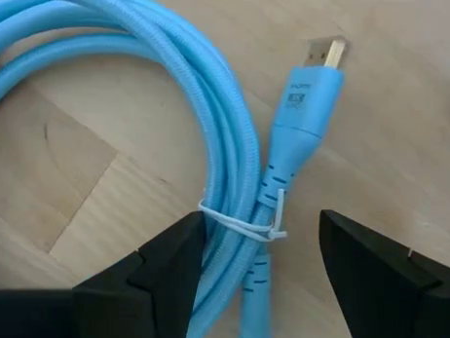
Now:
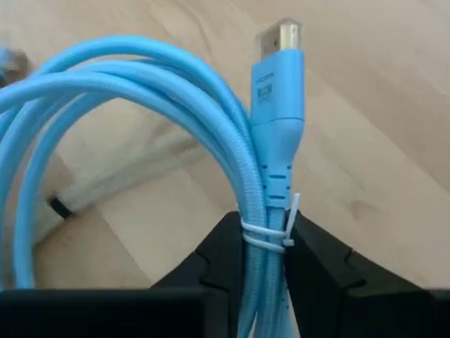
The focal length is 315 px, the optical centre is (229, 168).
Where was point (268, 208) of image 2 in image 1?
moved
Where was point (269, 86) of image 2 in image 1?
moved
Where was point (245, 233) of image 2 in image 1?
on the gripper
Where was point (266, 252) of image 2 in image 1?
moved
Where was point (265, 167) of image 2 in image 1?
moved
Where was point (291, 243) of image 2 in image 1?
on the gripper
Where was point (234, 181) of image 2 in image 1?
moved
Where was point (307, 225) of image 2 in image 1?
on the gripper
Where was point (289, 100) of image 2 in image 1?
moved
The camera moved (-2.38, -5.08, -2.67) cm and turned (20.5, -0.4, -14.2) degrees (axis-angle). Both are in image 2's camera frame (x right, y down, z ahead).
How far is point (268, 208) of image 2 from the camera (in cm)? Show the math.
Same point in image 1: it moved, so can't triangulate
Estimated depth ≈ 9.4 cm
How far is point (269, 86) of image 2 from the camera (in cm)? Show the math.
Same point in image 1: it moved, so can't triangulate
Estimated depth ≈ 9.7 cm
